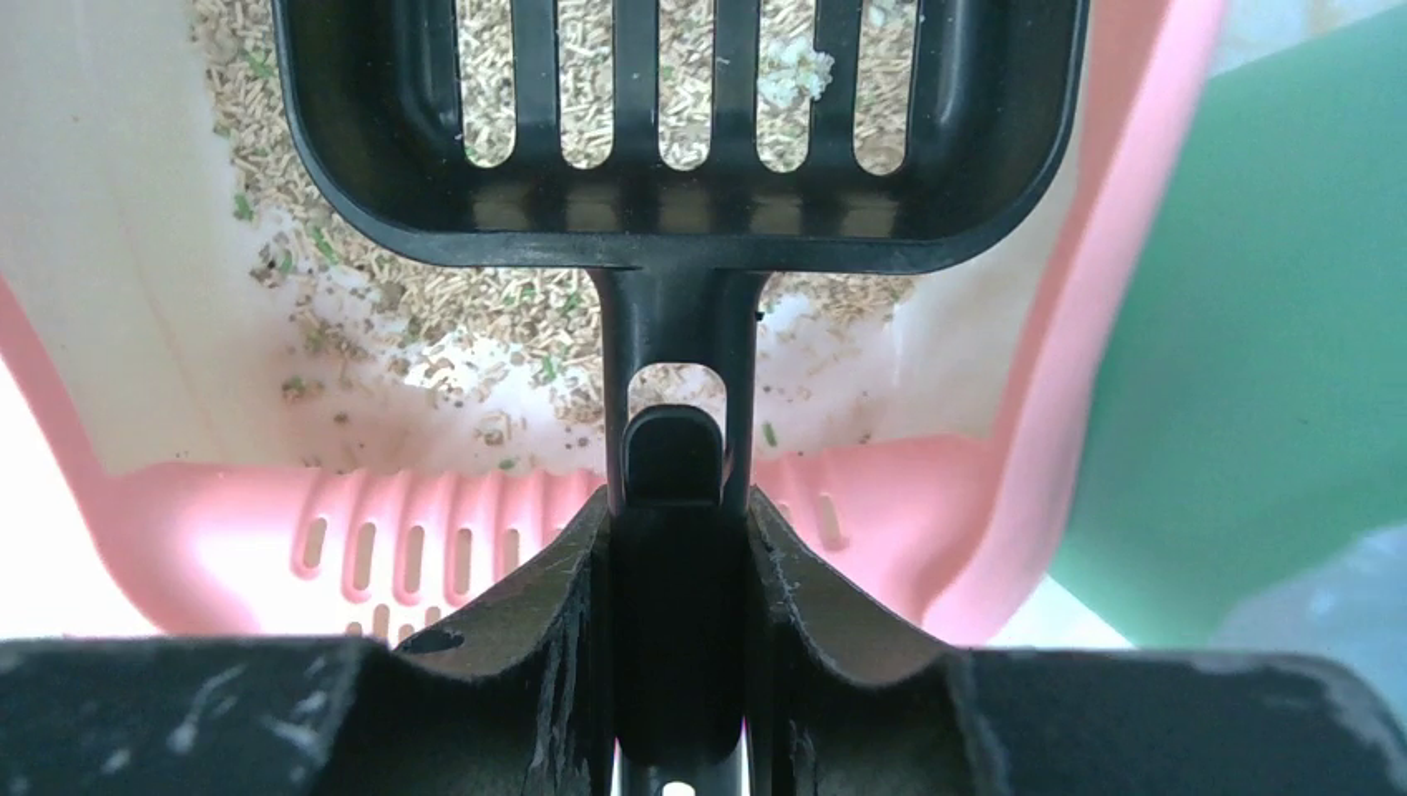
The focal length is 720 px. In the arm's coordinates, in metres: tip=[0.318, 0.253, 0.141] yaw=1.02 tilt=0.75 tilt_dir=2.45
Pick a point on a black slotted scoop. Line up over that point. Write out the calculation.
Black slotted scoop: pixel (681, 247)
Spot straight below the gripper: (685, 501)
Offset right in the picture ≈ -0.007 m
Offset up in the picture ≈ 0.047 m
Picture right, in the arm's axes = (cos(yaw), sin(yaw)) = (cos(1.02), sin(1.02)) = (0.523, 0.852)
Picture up, in the arm's axes = (-sin(yaw), cos(yaw)) = (-0.852, 0.523)
Move = offset right * picture right + offset up * picture up = -0.007 * (0.523, 0.852) + 0.047 * (-0.852, 0.523) = (-0.044, 0.019) m
Target = tip + move = (0.318, 0.253) + (-0.044, 0.019) = (0.274, 0.272) m
Distance to move = sqrt((-0.044)^2 + 0.019^2) = 0.048 m
Already lined up (within 0.02 m)? 0.048 >= 0.02, so no
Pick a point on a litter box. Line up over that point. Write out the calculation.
Litter box: pixel (236, 513)
Spot straight below the gripper: (685, 501)
Offset right in the picture ≈ -0.107 m
Offset up in the picture ≈ -0.012 m
Picture right, in the arm's axes = (cos(yaw), sin(yaw)) = (cos(1.02), sin(1.02)) = (0.523, 0.852)
Picture up, in the arm's axes = (-sin(yaw), cos(yaw)) = (-0.852, 0.523)
Move = offset right * picture right + offset up * picture up = -0.107 * (0.523, 0.852) + (-0.012) * (-0.852, 0.523) = (-0.046, -0.097) m
Target = tip + move = (0.318, 0.253) + (-0.046, -0.097) = (0.272, 0.156) m
Distance to move = sqrt((-0.046)^2 + (-0.097)^2) = 0.107 m
Already lined up (within 0.02 m)? 0.107 >= 0.02, so no
